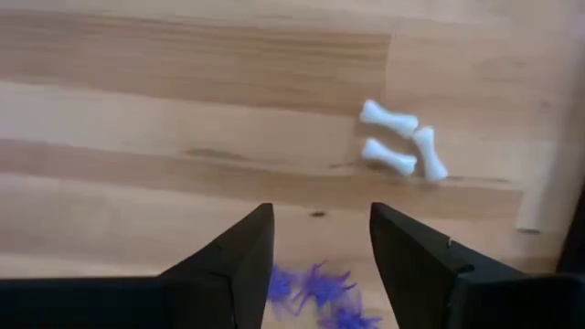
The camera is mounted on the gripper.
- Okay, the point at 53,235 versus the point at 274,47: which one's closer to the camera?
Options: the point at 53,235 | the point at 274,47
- the point at 274,47
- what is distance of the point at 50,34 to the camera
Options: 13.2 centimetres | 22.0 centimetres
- 13.2 centimetres
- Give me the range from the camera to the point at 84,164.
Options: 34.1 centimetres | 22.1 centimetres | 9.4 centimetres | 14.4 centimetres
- 14.4 centimetres
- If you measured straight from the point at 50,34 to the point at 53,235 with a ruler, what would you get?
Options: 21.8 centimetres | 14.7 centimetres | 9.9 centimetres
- 9.9 centimetres
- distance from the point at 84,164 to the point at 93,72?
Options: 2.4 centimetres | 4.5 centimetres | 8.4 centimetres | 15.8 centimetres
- 4.5 centimetres
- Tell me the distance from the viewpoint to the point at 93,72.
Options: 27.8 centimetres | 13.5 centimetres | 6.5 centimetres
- 13.5 centimetres
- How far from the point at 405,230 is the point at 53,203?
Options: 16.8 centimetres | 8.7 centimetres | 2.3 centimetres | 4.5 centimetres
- 16.8 centimetres
